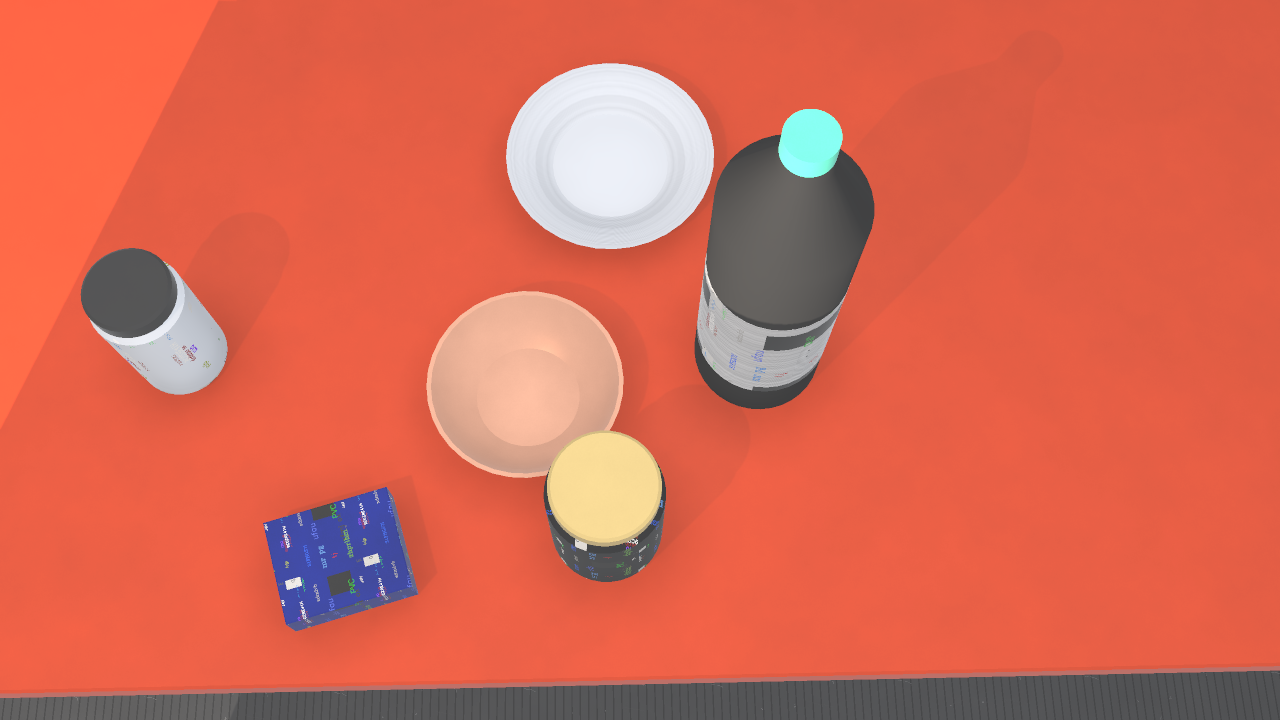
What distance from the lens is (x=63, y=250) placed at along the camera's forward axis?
3.268ft

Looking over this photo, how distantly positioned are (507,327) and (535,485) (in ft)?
0.368

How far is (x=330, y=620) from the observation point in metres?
0.907

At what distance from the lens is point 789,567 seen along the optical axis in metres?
0.924

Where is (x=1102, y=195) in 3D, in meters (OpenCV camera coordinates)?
(0.340, -0.121, 1.018)

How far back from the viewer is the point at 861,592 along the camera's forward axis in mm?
919

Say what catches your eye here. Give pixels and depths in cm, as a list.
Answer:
- box (340,559): 89.3 cm
- bottle (779,261): 73.5 cm

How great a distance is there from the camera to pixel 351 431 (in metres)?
0.953

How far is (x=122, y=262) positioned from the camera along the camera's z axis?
0.858 metres

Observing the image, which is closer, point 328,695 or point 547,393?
point 547,393

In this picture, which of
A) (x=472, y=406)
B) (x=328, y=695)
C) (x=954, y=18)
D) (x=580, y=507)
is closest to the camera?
(x=580, y=507)

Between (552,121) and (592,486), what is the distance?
32.6 centimetres

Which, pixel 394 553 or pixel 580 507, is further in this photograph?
pixel 394 553

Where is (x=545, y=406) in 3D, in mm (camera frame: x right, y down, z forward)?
(-65, 32, 956)

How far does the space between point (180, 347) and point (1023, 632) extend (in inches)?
22.84

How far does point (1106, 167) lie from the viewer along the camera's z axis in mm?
1026

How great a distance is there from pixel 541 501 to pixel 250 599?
202 mm

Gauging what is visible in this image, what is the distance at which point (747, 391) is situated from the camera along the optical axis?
3.044 feet
